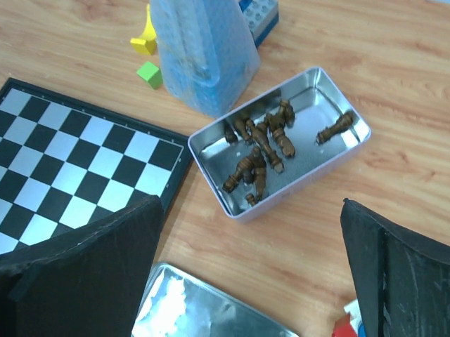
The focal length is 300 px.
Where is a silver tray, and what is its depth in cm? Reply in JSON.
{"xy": [320, 103], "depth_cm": 41.1}
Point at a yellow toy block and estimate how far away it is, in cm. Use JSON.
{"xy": [142, 42], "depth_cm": 44.0}
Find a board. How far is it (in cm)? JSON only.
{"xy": [67, 159], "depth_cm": 39.4}
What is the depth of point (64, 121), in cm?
41.3
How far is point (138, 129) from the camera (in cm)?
40.0
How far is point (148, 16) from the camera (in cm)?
47.1
